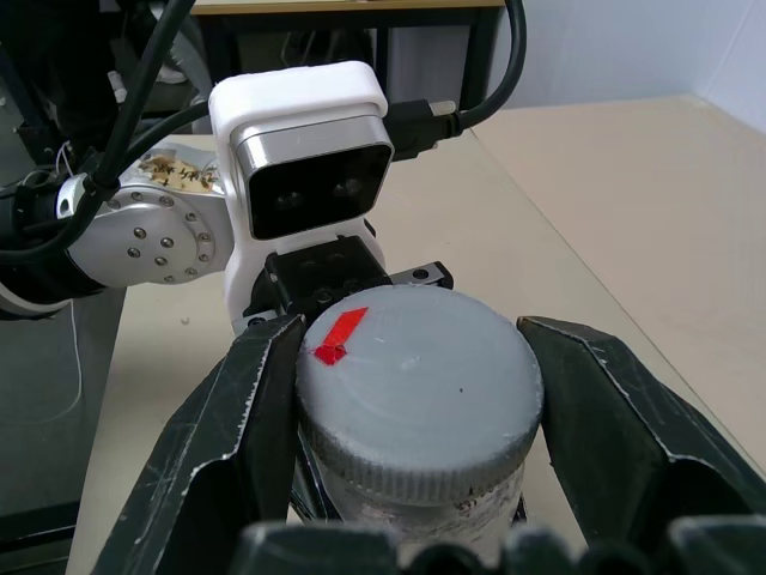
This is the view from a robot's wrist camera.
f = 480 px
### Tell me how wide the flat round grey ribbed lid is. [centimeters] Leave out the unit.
4.4

